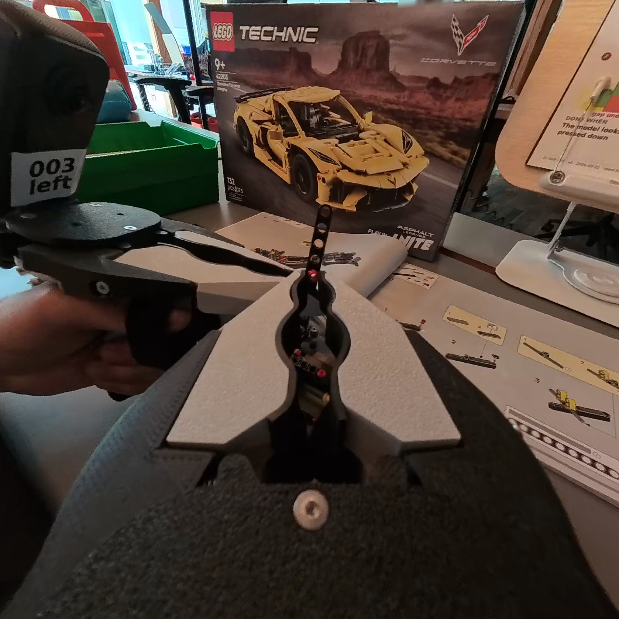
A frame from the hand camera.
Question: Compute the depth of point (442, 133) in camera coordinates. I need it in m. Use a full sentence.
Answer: The estimated depth of point (442, 133) from the camera is 0.329 m.

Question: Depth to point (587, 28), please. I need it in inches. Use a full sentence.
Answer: From the lens, point (587, 28) is about 10.9 in away.

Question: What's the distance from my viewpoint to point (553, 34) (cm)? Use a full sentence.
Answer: Relative to the camera, point (553, 34) sits at a depth of 29.2 cm.

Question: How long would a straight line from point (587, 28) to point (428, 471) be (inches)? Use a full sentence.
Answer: The real-world distance between point (587, 28) and point (428, 471) is approximately 17.6 in.

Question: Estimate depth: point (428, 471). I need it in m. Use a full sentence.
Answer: The distance from the camera to point (428, 471) is 0.059 m.

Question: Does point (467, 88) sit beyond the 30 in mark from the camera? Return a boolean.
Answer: False

